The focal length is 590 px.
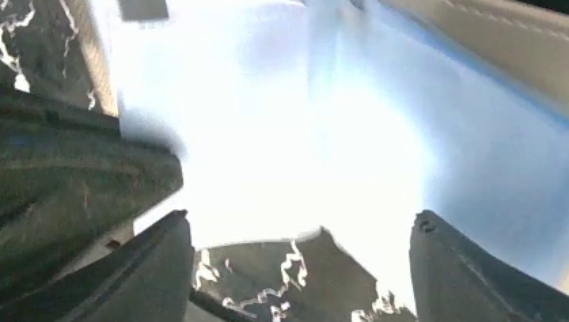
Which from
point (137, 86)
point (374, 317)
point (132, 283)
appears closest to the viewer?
point (132, 283)

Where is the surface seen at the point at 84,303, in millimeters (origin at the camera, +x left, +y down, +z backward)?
(29, 21, -88)

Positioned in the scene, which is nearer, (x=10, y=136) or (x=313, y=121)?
(x=10, y=136)

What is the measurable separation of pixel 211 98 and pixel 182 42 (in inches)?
0.69

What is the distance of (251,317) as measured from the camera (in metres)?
0.304

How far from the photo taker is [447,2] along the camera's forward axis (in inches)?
4.98

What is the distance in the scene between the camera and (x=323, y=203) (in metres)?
0.186

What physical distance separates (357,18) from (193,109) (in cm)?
5.1

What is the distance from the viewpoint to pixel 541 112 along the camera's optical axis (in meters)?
0.117

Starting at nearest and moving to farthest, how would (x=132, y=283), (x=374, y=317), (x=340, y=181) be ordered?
(x=132, y=283) < (x=340, y=181) < (x=374, y=317)

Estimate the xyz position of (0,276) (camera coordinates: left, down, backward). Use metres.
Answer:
(0.062, 0.025, -0.132)

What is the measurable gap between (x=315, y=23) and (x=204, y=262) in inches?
6.78

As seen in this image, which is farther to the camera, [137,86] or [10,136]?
[137,86]

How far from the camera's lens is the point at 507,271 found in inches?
3.99

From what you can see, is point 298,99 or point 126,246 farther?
point 298,99

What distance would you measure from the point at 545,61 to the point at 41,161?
0.107 m

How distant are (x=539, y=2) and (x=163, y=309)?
0.328ft

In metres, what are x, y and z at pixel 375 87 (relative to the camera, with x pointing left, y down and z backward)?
(-0.022, -0.018, -0.141)

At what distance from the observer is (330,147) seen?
0.544 ft

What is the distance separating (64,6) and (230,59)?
0.078 m

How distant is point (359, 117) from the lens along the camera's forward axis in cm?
15.0

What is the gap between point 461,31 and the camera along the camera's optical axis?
0.128 metres

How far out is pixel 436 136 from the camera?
0.437ft
